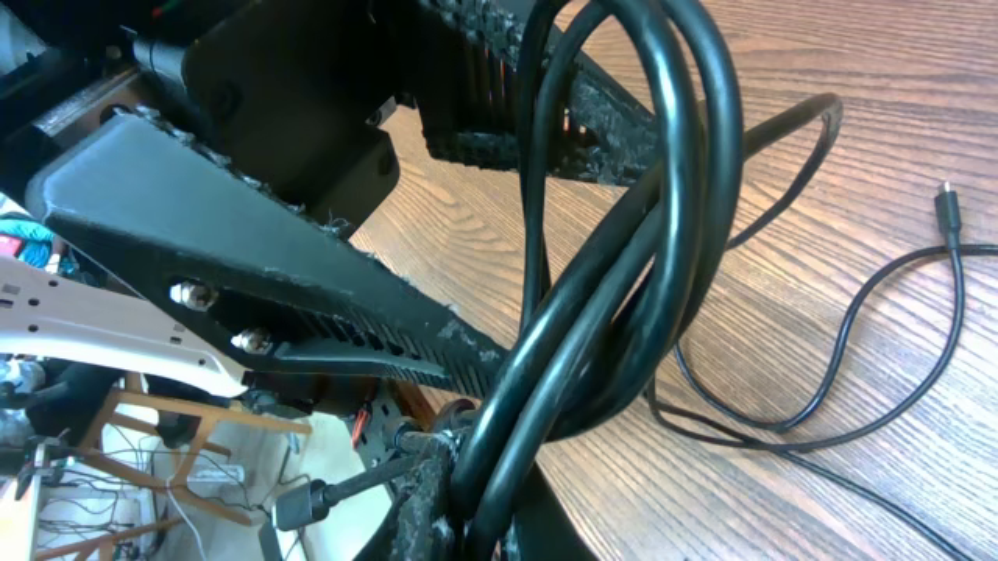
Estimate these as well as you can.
Q: Is the small plug less than 7 inches from the gripper's fingertips? True or false?
A: False.
